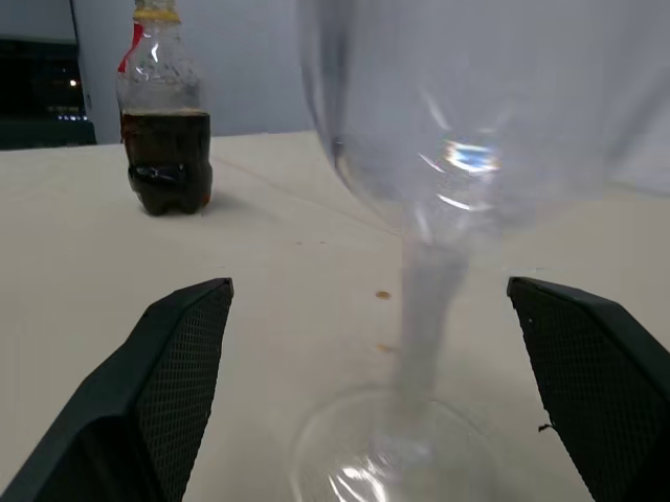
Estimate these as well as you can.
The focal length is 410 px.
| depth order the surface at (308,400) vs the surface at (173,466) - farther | The surface at (308,400) |
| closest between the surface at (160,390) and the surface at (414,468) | The surface at (160,390) |
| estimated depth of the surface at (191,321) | 3.0 inches |
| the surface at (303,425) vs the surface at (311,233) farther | The surface at (311,233) |
